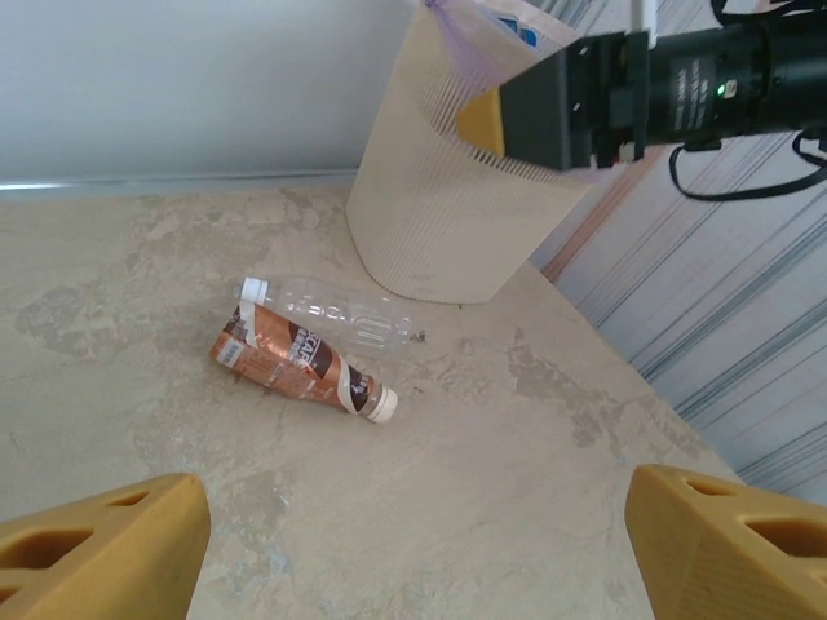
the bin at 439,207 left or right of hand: right
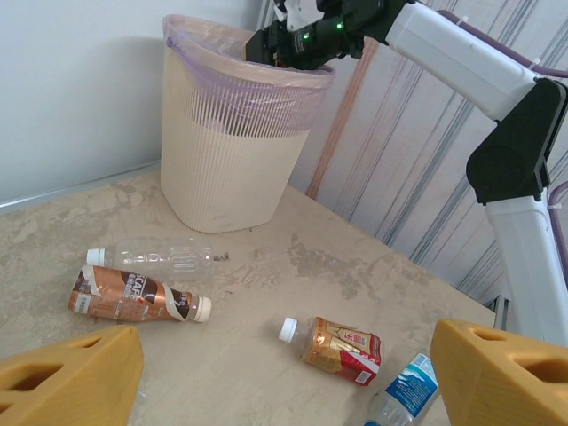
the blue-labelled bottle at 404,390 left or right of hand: right
